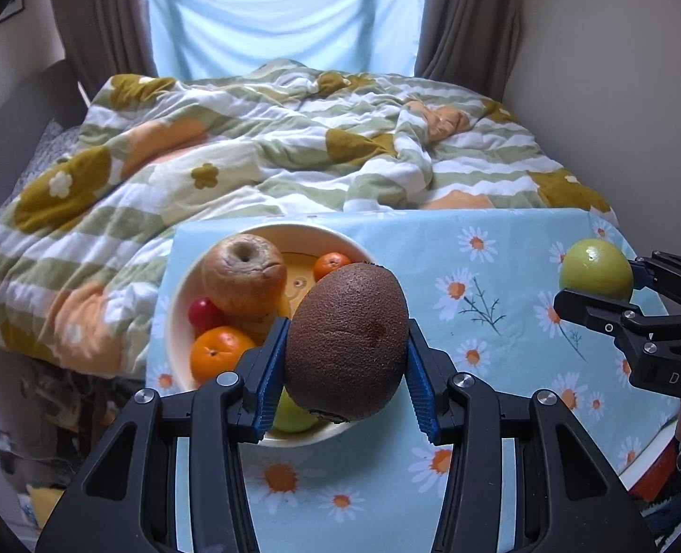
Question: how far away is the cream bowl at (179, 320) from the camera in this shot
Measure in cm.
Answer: about 22.2 centimetres

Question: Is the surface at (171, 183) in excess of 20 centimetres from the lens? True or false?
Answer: true

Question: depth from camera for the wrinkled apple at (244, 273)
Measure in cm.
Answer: about 20.4 centimetres

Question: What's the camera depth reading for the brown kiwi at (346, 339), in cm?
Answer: about 9.7 centimetres

